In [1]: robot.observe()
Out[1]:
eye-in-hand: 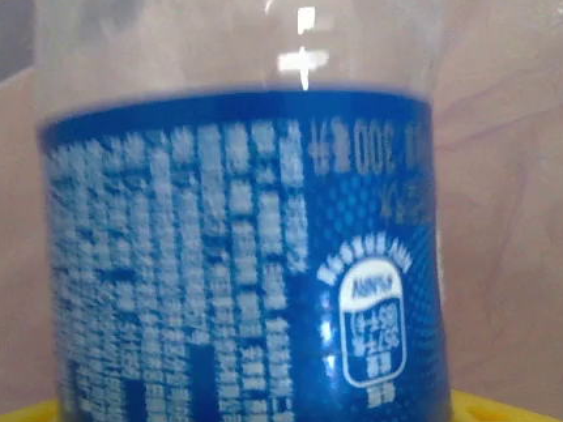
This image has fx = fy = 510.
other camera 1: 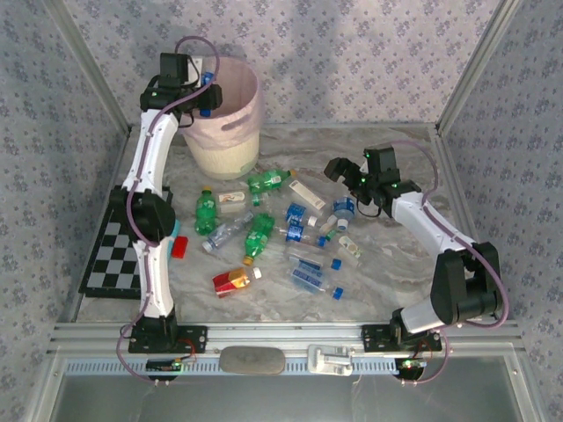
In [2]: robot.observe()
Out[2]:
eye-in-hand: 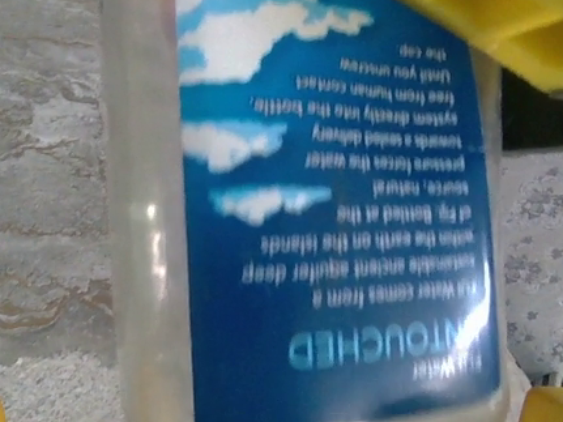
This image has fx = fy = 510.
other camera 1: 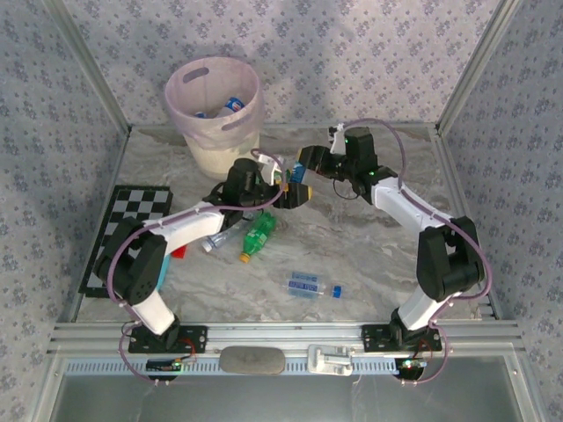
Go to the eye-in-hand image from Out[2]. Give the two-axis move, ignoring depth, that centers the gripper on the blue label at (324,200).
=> 0.3 inches to the right; 1.9 inches up
